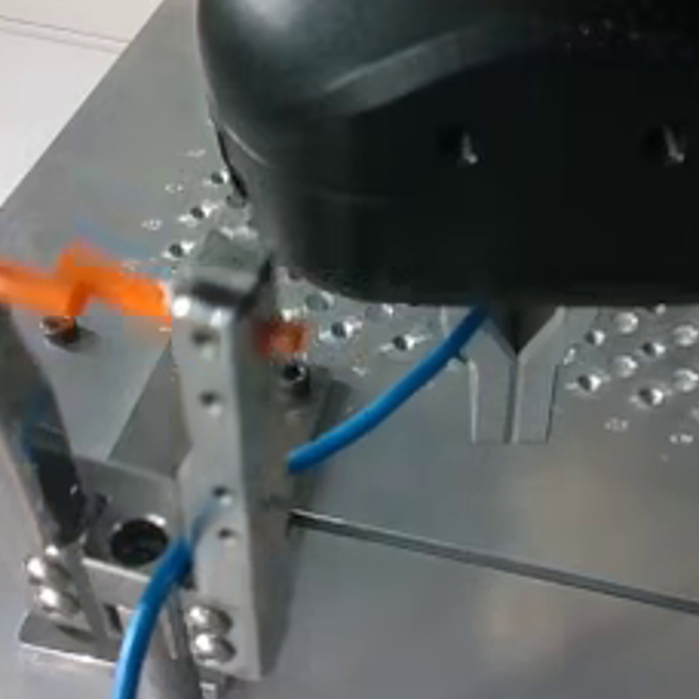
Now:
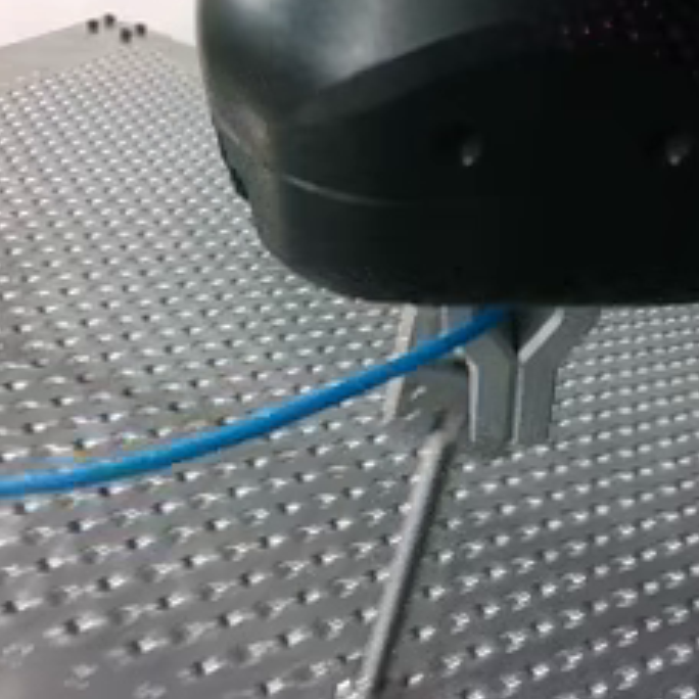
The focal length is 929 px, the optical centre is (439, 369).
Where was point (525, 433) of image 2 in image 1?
moved
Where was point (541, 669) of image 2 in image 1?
out of view
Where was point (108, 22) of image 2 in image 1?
out of view
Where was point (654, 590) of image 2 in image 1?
out of view
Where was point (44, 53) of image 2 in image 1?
out of view
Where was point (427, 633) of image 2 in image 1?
out of view
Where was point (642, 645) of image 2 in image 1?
out of view
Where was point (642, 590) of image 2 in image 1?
out of view
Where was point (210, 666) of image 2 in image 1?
out of view
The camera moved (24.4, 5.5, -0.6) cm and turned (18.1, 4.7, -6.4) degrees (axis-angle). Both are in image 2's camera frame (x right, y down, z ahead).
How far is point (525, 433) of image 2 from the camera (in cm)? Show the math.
Match in image 1: it moved, so can't triangulate
Estimated depth ≈ 16.7 cm
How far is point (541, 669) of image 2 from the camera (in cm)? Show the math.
Match in image 1: out of view, so can't triangulate
Estimated depth ≈ 31.5 cm
